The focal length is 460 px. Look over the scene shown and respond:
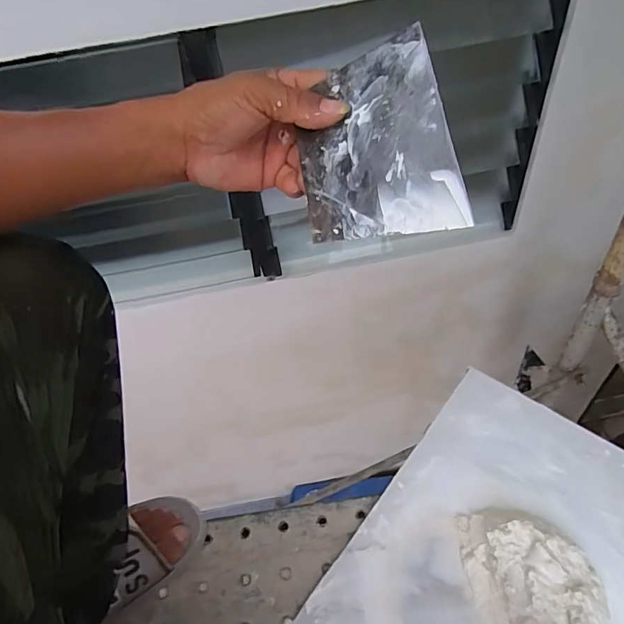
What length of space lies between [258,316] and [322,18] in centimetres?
75.6

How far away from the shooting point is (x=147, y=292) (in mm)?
1142

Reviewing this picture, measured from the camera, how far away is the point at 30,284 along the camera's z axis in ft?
1.21

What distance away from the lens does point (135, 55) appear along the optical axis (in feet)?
2.60

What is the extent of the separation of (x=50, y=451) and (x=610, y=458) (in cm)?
63.1

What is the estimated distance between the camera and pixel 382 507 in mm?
582

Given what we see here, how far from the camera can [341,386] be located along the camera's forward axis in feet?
5.55

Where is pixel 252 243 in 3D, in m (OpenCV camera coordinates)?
(-0.129, -0.154, 1.047)

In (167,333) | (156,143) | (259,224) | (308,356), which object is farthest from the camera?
(308,356)

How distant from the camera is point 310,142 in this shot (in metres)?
0.32

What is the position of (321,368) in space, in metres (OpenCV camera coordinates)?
(0.036, 0.187, 1.541)

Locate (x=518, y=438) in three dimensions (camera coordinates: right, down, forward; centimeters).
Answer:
(28.1, 17.2, 60.9)

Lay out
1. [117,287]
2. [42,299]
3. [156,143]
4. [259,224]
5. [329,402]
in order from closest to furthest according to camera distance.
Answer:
[156,143]
[42,299]
[259,224]
[117,287]
[329,402]

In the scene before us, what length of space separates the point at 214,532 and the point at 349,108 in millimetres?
543

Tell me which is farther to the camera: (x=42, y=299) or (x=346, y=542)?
(x=346, y=542)

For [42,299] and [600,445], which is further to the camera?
[600,445]

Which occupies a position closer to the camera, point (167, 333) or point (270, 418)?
point (167, 333)

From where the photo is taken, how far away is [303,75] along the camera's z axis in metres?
0.32

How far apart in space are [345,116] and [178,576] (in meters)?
0.57

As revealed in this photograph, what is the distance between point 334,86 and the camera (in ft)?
1.04

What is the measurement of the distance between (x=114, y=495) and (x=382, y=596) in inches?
12.69

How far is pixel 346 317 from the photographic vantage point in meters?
1.34

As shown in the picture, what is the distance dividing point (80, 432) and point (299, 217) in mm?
833
